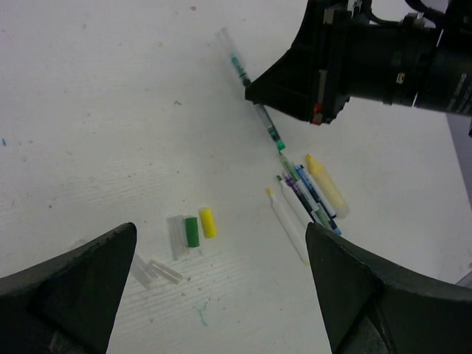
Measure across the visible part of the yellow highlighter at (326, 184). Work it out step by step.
Actual span ≈ 10.3 cm
Opposite edges: (306, 154), (347, 214)
Apparent span = √((347 − 306)² + (214 − 154)²) = 73 px
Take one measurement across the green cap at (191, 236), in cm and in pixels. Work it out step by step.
Actual span ≈ 3.1 cm
Opposite edges: (190, 217), (193, 247)
Apparent span = √((193 − 190)² + (247 − 217)²) = 30 px
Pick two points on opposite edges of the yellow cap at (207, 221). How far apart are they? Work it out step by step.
Actual span ≈ 3.2 cm
Opposite edges: (205, 208), (211, 238)
Apparent span = √((211 − 205)² + (238 − 208)²) = 31 px
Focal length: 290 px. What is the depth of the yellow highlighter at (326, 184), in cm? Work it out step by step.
Distance = focal length × actual span / apparent span = 290 × 10.3 / 73 = 40.9 cm
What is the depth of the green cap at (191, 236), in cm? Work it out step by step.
Distance = focal length × actual span / apparent span = 290 × 3.1 / 30 = 30.0 cm
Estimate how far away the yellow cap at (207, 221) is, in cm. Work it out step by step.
Distance = focal length × actual span / apparent span = 290 × 3.2 / 31 = 29.9 cm
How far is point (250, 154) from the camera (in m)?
0.352
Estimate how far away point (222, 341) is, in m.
0.301
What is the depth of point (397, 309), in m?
0.067
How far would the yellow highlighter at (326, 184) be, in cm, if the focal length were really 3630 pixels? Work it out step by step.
Distance = focal length × actual span / apparent span = 3630 × 10.3 / 73 = 512.2 cm
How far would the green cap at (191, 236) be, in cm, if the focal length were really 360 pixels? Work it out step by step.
Distance = focal length × actual span / apparent span = 360 × 3.1 / 30 = 37.2 cm
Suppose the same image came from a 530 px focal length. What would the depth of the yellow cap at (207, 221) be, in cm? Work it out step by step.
Distance = focal length × actual span / apparent span = 530 × 3.2 / 31 = 54.7 cm
